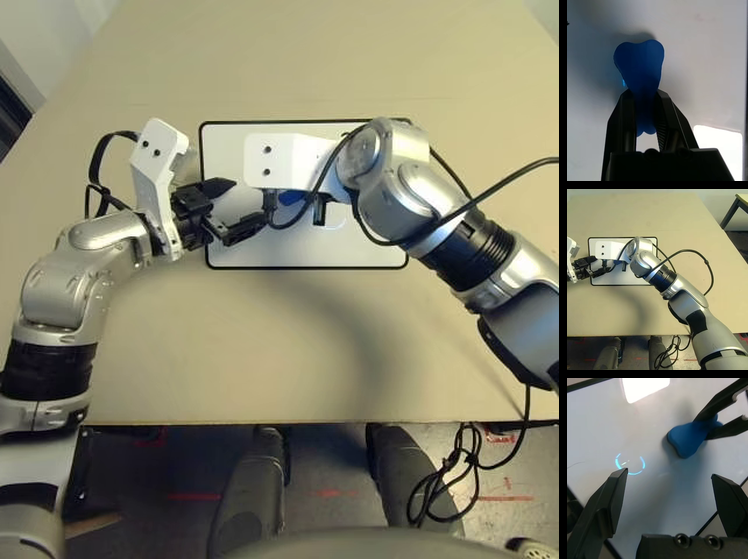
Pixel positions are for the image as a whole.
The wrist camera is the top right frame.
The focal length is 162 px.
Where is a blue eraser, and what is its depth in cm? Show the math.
Position in the image: (638, 74)
Edge pixels: (637, 43), (647, 133)
Apparent size = sqrt((647 - 637)^2 + (133 - 43)^2) = 91 px
Real size: about 7.3 cm
Depth = focal length * real size / apparent size = 162 * 7.3 / 91 = 13.0 cm
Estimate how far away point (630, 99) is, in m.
0.108
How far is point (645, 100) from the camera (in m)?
0.128
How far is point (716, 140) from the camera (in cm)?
18.8
